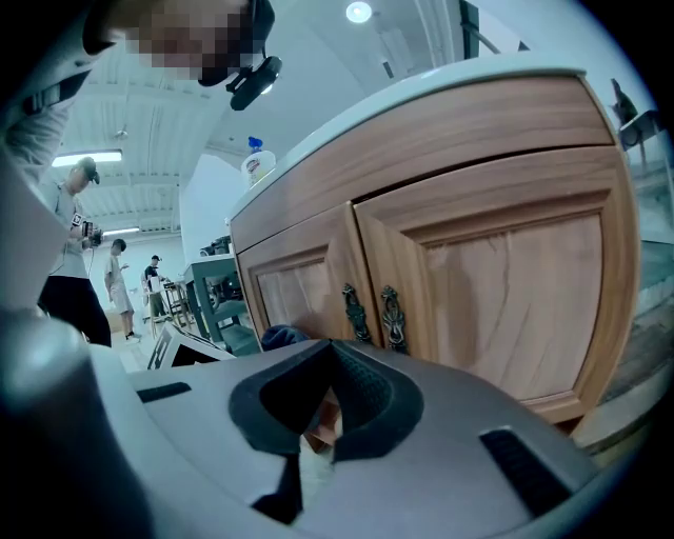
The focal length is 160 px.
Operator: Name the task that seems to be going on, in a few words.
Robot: Possibly working at a wooden cabinet.
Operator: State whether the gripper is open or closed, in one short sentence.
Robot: The gripper's jaws look partly open, with a gap between them.
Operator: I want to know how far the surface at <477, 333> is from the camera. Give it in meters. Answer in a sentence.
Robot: The camera sees the surface at <477, 333> at a depth of 0.11 meters.
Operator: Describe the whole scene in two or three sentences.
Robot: A fisheye view shows a wooden cabinet with two doors, ornate dark handles and a pale countertop, with a grey and black gripper in the foreground. A person with a blurred face leans in at the upper left, and a bottle with a blue top stands on the counter. Several other people stand in the background of a bright room with a white ceiling.
